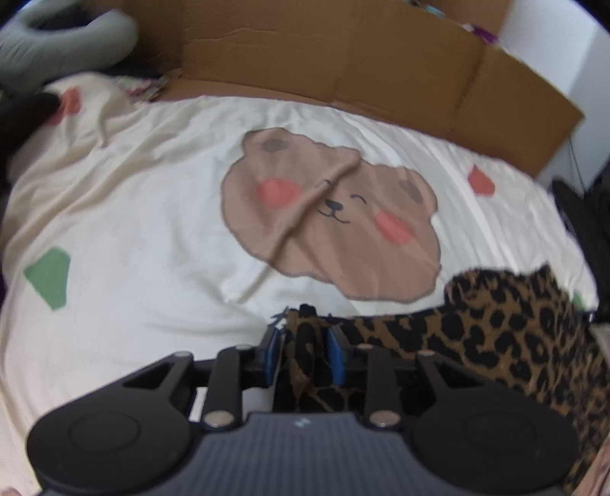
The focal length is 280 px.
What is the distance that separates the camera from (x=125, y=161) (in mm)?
204

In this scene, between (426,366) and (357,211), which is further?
(357,211)

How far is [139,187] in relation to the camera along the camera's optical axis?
0.20 m

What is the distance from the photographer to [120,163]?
20.0cm

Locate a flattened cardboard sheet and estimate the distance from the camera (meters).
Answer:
(343, 53), 0.334 meters

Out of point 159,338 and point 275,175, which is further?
point 275,175

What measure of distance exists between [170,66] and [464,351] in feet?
1.89

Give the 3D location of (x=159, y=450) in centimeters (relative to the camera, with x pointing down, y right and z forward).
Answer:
(4.0, -3.1, 4.4)

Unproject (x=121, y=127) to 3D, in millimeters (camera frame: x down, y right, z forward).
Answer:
(-151, -200, 232)

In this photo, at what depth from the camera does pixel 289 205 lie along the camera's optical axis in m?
0.21

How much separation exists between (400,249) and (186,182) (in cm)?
18.2

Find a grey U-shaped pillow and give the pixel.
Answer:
(57,42)

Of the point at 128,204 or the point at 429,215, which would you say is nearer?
the point at 128,204

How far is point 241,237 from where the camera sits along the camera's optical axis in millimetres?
188

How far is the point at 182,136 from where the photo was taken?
0.24m

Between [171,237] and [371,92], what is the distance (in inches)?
14.91

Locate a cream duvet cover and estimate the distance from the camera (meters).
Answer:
(153,237), 0.176 meters

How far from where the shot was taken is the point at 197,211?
19.4 centimetres

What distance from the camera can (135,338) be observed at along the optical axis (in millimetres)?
138

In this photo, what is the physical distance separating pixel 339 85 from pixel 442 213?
0.28m
